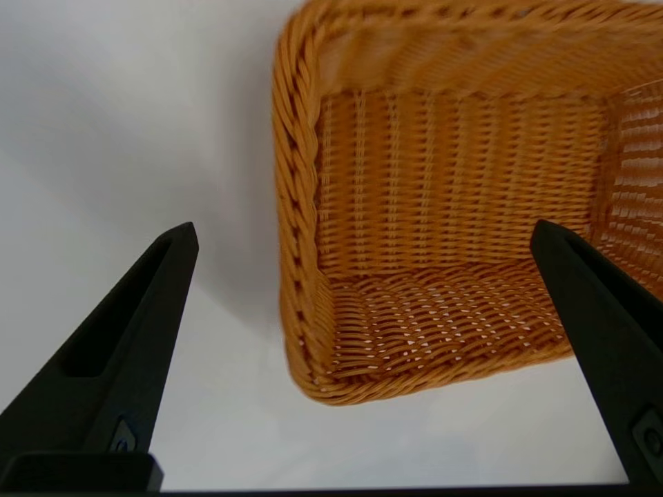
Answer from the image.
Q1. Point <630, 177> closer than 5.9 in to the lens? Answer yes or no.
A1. no

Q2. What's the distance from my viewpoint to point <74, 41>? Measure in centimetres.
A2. Looks like 22.6 cm.

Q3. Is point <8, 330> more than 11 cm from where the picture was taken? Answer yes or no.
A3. yes

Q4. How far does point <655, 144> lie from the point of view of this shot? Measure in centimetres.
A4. Point <655, 144> sits about 30.6 cm away.

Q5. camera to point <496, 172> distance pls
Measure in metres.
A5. 0.315 m.

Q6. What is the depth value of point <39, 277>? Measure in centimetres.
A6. 25.2 cm.

